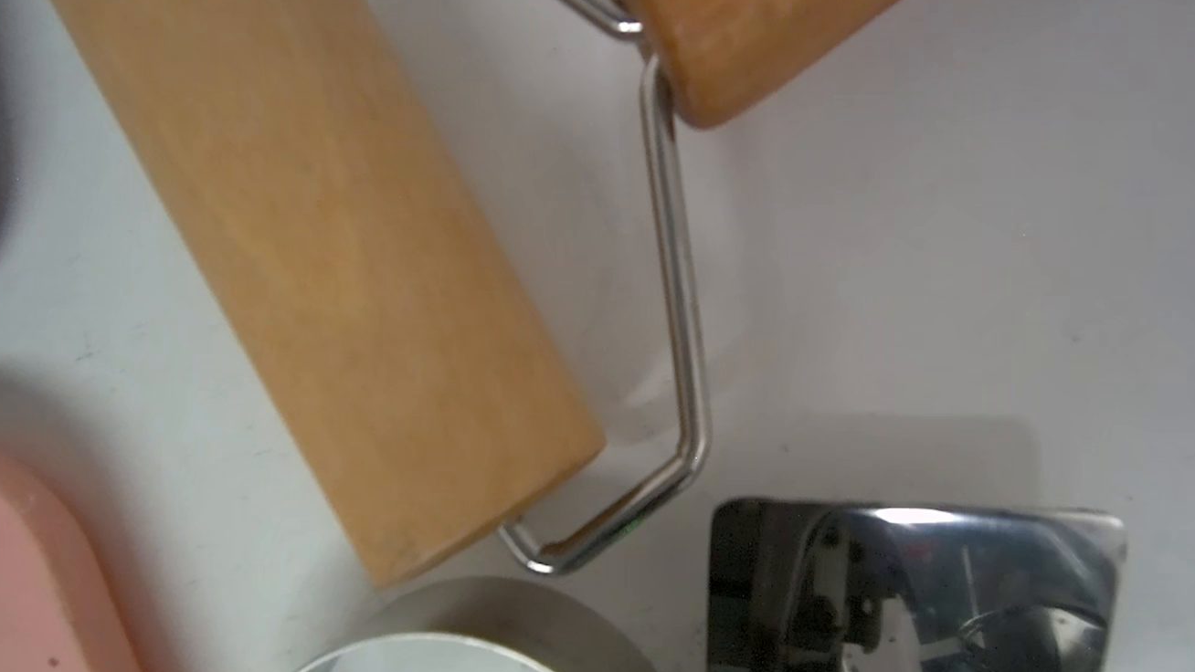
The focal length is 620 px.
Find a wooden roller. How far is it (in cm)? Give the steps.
Position in the image: (377, 308)
Edge pixels: (192, 253), (429, 122)
Size in pixels = √((429 − 192)² + (253 − 122)²) = 271 px
Physical size ≈ 3.8 cm
Depth = focal length × physical size ÷ size in pixels = 620 × 3.8 ÷ 271 = 8.7 cm
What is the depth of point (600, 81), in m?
0.110
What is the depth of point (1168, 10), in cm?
10.4
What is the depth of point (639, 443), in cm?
11.4
